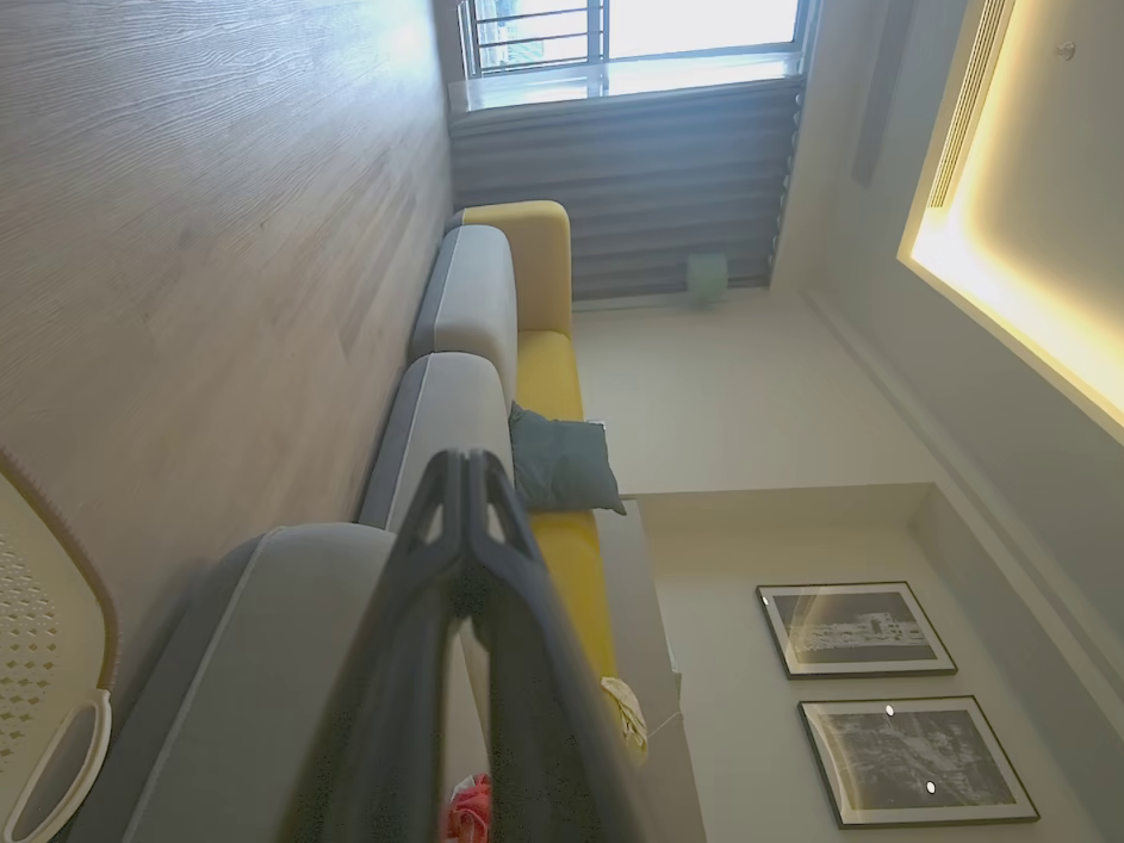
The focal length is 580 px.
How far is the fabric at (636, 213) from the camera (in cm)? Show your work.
True size ≈ 116.3 cm
Endpoints: (624, 95), (645, 293)
Size in pixels = √((645 - 624)² + (293 - 95)²) = 199 px
Distance = focal length × true size / size in pixels = 580 × 116.3 / 199 = 339.0 cm
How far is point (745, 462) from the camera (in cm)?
246.9
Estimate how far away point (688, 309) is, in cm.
357.8
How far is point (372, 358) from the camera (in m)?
1.65
